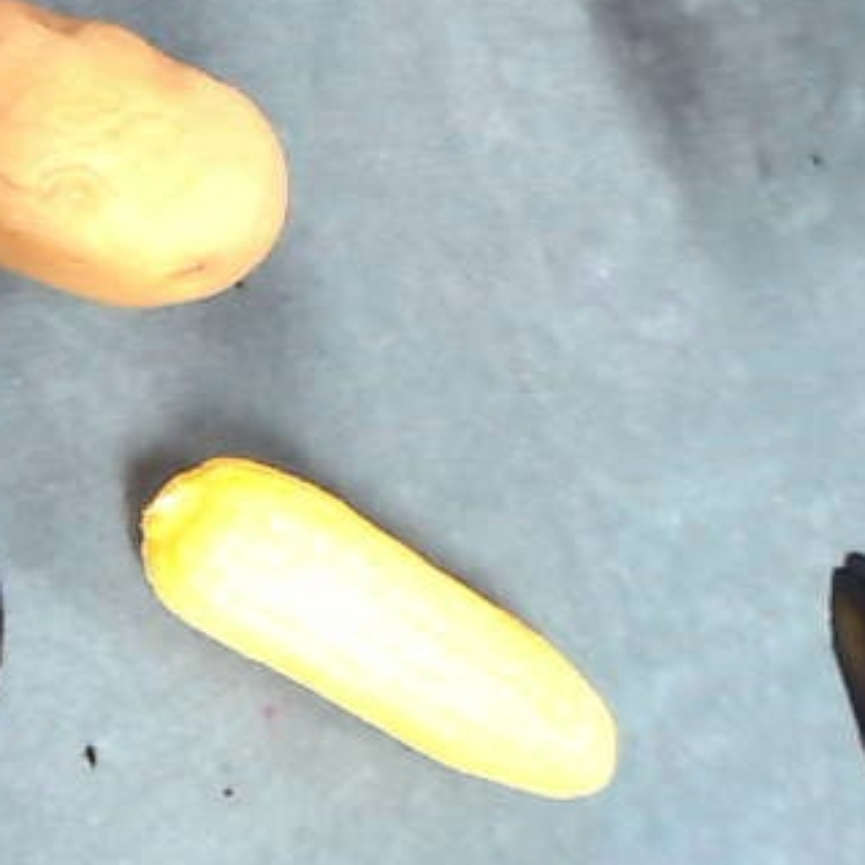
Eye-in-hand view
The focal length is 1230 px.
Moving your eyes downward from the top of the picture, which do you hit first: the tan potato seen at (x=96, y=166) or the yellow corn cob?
the tan potato
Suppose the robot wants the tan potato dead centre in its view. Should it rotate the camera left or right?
left
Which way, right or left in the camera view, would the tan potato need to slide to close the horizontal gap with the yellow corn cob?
right
